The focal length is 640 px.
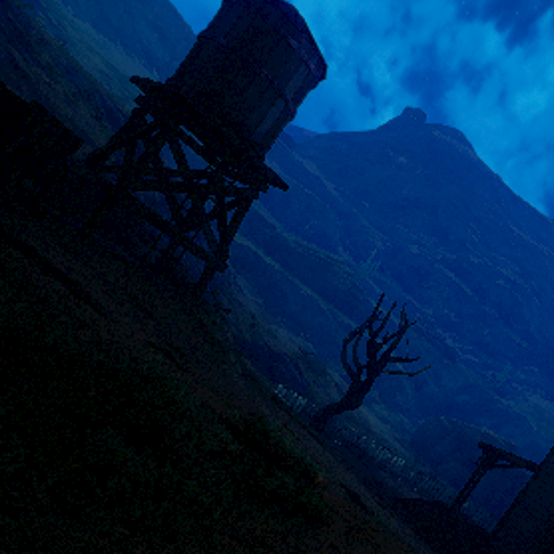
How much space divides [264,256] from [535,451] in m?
40.6

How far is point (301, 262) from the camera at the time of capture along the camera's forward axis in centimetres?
6786

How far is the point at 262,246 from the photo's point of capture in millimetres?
68858

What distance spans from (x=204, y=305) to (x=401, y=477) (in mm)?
17909

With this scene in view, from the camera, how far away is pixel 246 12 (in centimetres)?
1511

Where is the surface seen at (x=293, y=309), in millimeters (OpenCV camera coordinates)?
(1796, 3348, 61422)

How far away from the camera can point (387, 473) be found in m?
28.6

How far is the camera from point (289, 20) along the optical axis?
1499cm

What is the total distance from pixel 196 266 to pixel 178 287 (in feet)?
54.4

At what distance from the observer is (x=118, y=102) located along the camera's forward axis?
40.2 meters

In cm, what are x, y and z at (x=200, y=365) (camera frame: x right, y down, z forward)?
(-130, 164, 1175)

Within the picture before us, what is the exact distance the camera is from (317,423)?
81.2 feet

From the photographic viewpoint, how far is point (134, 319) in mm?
10334

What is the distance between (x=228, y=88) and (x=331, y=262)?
54.4 meters

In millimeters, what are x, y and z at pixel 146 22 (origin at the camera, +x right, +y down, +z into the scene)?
(-14592, -29760, 91599)

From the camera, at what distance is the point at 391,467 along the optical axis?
31.4 m
